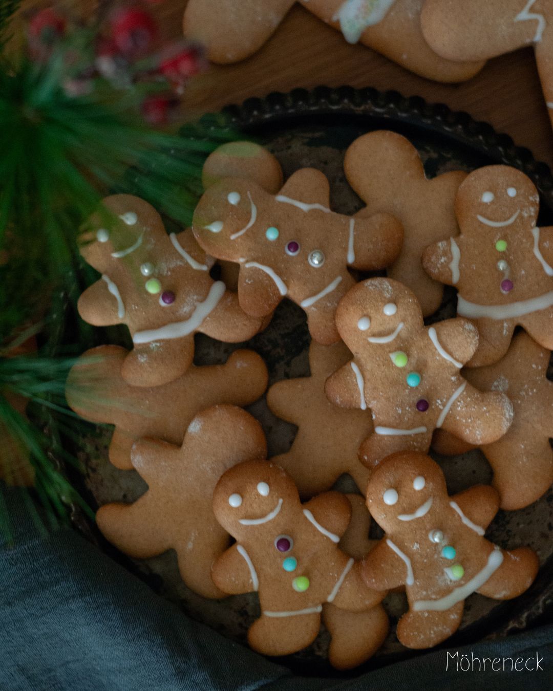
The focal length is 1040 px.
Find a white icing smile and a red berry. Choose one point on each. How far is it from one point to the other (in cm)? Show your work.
White icing smile: at (264, 517), depth ~ 39.7 cm
Red berry: at (132, 30), depth ~ 28.9 cm
Offset in the image plane ~ 15.7 cm
Depth offset = 39.7 - 28.9 = 10.8 cm
Straight-line distance = sqrt(offset in the image plane**2 + depth offset**2) = sqrt(15.7**2 + 10.8**2) = 19.1 cm
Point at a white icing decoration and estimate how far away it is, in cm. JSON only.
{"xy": [187, 323], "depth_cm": 40.7}
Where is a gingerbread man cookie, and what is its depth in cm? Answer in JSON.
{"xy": [292, 244], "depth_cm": 40.0}
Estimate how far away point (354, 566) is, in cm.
40.4
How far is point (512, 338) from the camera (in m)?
0.411
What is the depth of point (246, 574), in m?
0.400
